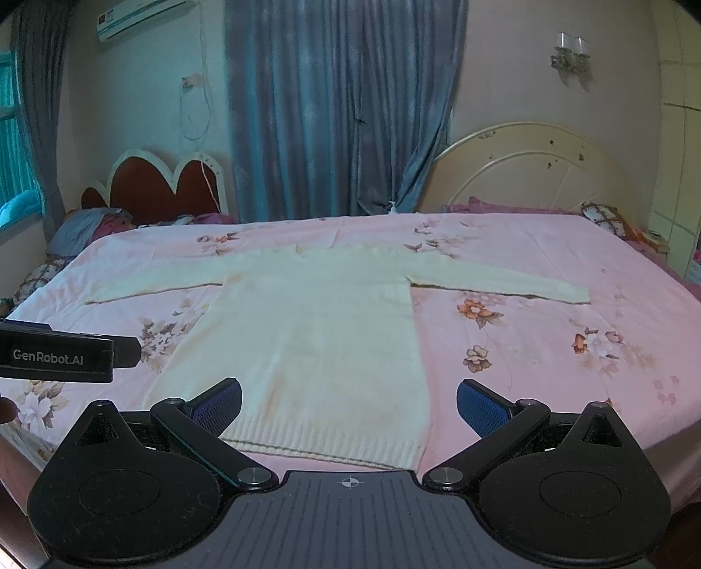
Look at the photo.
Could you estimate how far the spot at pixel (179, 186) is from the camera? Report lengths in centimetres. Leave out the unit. 195.4
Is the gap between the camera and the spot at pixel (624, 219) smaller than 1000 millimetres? No.
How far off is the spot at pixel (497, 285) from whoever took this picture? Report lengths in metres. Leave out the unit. 0.609
